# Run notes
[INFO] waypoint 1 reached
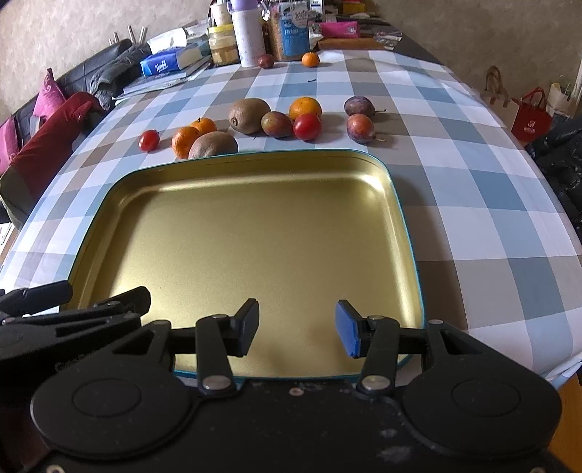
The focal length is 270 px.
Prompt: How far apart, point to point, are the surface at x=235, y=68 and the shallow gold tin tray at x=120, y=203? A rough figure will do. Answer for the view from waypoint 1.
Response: The shallow gold tin tray at x=120, y=203 lies at a distance from the surface at x=235, y=68 of about 0.48 metres.

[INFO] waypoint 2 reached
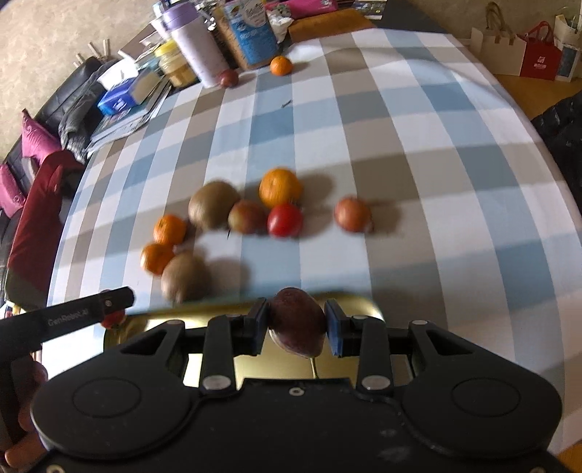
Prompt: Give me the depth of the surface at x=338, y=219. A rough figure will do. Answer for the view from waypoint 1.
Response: From the lens, the surface at x=338, y=219 is about 0.25 metres away.

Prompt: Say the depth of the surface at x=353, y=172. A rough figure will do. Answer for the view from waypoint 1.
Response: The camera's distance to the surface at x=353, y=172 comes out to 0.28 metres.

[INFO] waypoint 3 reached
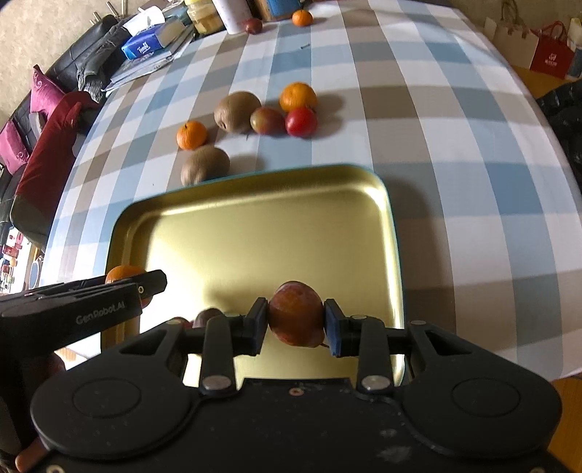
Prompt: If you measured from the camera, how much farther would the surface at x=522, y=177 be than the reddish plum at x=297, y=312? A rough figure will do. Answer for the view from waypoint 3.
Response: Along the optical axis, the surface at x=522, y=177 is offset behind the reddish plum at x=297, y=312 by 0.09 metres.

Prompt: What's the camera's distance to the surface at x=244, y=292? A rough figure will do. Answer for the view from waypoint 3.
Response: In camera coordinates, the surface at x=244, y=292 has a depth of 0.25 metres.

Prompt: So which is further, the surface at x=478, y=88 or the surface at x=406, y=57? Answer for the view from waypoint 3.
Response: Of the pair the surface at x=478, y=88 and the surface at x=406, y=57, the one farther out is the surface at x=406, y=57.

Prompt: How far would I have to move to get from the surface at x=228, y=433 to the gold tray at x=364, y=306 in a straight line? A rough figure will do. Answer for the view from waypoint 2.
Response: A straight line from the surface at x=228, y=433 to the gold tray at x=364, y=306 would be 0.19 metres long.

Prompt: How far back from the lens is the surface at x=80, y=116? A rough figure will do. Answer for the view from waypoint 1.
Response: The photo places the surface at x=80, y=116 at a depth of 0.51 metres.

